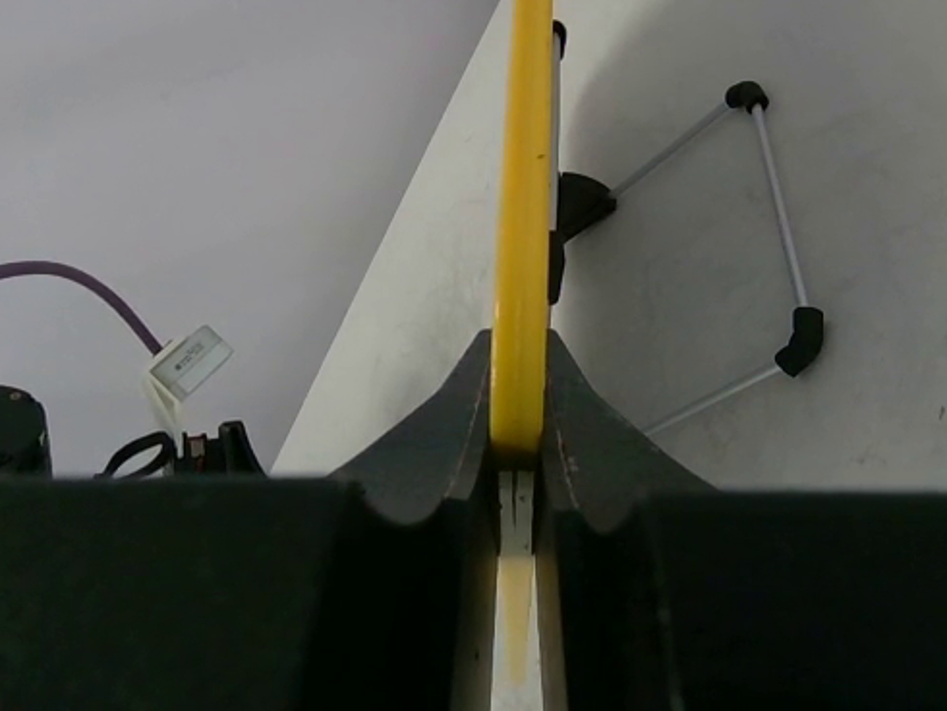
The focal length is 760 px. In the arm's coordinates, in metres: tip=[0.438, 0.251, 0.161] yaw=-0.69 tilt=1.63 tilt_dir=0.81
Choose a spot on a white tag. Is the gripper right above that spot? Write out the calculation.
White tag: pixel (194, 360)
Going straight down, the gripper lands at: (925, 538)
Offset right in the picture ≈ -0.291 m
Offset up in the picture ≈ 0.167 m
Picture right, in the arm's axes = (cos(yaw), sin(yaw)) = (cos(-0.69), sin(-0.69)) = (0.771, -0.637)
Picture up, in the arm's axes = (-sin(yaw), cos(yaw)) = (0.637, 0.771)
Move = offset right * picture right + offset up * picture up = -0.291 * (0.771, -0.637) + 0.167 * (0.637, 0.771) = (-0.118, 0.314) m
Target = tip + move = (0.438, 0.251) + (-0.118, 0.314) = (0.320, 0.565) m
Length of the move = sqrt((-0.118)^2 + 0.314^2) = 0.335 m
Lined up (within 0.02 m)? 0.335 >= 0.02, so no
